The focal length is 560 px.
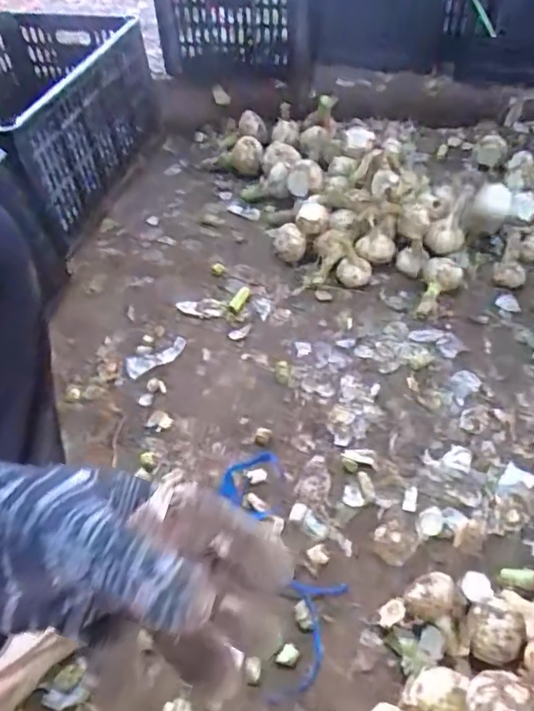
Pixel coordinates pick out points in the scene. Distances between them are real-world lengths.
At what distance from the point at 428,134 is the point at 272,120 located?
313 millimetres

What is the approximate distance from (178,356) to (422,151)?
67.6cm

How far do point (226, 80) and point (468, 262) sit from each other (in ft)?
1.99

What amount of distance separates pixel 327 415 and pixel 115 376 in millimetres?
289

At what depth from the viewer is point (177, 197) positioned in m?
1.02

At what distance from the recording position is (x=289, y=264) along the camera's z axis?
0.90 meters

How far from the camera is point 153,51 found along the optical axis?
1182mm

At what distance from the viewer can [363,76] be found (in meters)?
1.16

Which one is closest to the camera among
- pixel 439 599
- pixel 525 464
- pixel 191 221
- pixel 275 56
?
pixel 439 599

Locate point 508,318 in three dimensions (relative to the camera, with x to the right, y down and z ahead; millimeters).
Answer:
(342, -54, 792)

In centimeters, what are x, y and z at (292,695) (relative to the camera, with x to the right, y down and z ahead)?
(2.4, 31.9, 53.6)

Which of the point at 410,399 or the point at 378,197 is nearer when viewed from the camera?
the point at 410,399

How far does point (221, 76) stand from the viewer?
3.595ft

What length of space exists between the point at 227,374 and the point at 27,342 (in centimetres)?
37.3

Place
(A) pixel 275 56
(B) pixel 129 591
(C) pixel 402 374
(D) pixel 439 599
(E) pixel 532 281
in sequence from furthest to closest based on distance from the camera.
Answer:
1. (A) pixel 275 56
2. (E) pixel 532 281
3. (C) pixel 402 374
4. (D) pixel 439 599
5. (B) pixel 129 591

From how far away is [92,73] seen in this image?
3.113 ft

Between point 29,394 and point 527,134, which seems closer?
point 29,394

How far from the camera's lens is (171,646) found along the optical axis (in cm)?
26.2

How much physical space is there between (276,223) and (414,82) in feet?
1.52

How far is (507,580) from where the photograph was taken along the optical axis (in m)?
0.57

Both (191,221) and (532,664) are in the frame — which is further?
(191,221)

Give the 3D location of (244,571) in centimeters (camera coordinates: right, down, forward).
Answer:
(-1.0, 10.1, 26.6)

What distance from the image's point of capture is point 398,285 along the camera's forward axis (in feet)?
2.82
